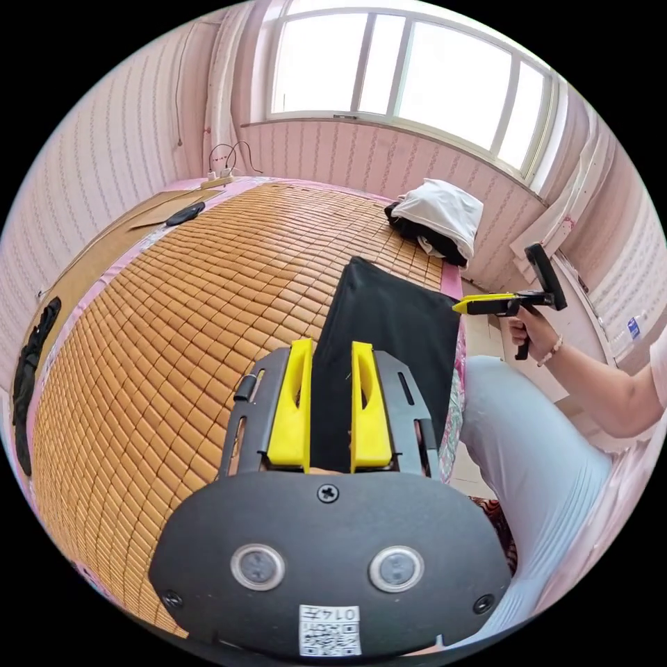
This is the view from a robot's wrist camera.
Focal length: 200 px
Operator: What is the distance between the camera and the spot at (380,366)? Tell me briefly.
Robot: Somewhere near 9.8 centimeters.
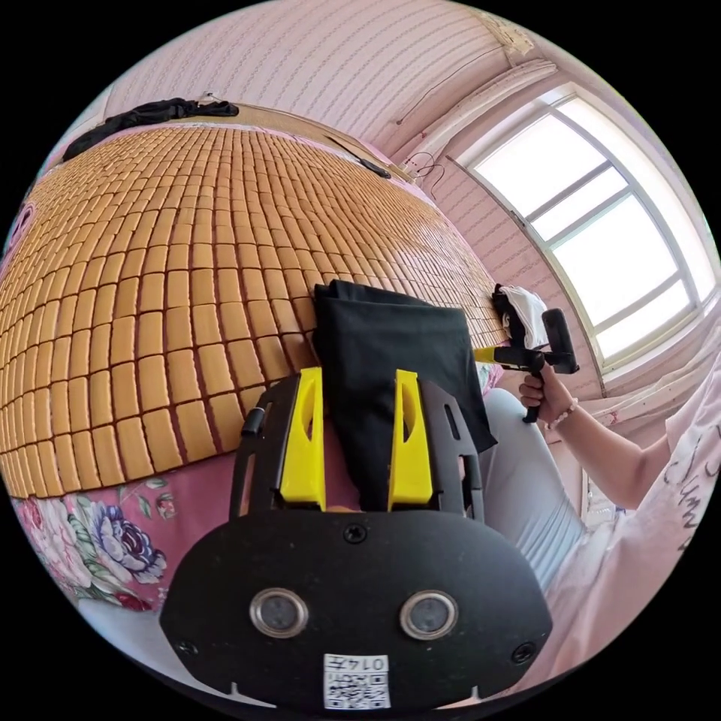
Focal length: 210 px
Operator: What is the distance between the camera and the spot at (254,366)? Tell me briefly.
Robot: Somewhere near 14.3 centimeters.
